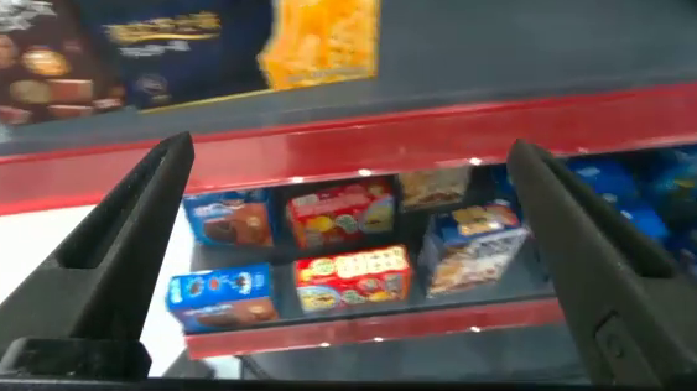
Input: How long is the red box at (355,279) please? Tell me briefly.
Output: In real life, the red box at (355,279) is about 15 centimeters long.
